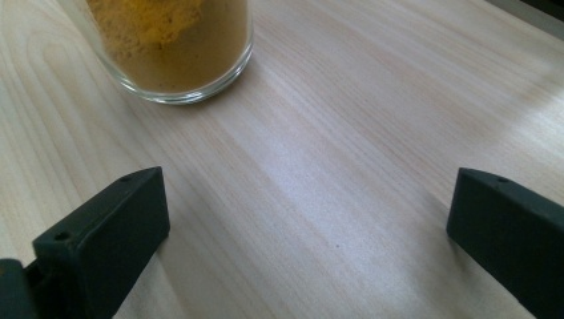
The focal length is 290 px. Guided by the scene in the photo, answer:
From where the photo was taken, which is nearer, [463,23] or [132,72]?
[132,72]

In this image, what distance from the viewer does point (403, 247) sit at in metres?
0.075

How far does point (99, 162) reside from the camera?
0.085 metres

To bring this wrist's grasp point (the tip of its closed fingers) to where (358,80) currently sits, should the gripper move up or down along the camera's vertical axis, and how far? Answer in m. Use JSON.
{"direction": "up", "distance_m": 0.035}

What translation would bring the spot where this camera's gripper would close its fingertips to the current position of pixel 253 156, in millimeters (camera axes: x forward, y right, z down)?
(-25, -17, -7)

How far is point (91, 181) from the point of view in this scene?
82 mm

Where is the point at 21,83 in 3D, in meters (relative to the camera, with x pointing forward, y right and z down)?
(0.099, -0.089, -0.026)

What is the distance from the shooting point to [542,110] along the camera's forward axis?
0.322ft

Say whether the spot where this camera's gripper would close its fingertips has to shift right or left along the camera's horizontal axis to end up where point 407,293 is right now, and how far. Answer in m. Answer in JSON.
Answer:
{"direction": "right", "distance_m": 0.022}

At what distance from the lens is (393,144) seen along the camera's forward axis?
0.296 ft

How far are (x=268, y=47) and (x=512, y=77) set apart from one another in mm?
91

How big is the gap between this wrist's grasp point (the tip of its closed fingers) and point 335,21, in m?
0.064

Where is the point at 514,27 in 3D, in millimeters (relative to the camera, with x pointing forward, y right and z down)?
(118, 96, -54)

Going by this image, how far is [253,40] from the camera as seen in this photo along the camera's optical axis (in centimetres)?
10.9

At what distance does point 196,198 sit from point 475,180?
6.8 cm

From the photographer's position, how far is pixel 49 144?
0.088 m

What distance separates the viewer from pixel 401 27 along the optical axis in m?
0.117

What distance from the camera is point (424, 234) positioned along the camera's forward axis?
77 mm

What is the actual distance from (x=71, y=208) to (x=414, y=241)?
0.093 m

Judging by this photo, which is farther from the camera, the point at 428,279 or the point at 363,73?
the point at 363,73

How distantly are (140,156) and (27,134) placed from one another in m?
0.037

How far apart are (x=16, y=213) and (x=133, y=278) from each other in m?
0.049

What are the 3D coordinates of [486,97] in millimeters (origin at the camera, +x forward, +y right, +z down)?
(100, 71, -21)

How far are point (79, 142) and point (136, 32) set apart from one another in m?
0.043

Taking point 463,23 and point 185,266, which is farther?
point 463,23
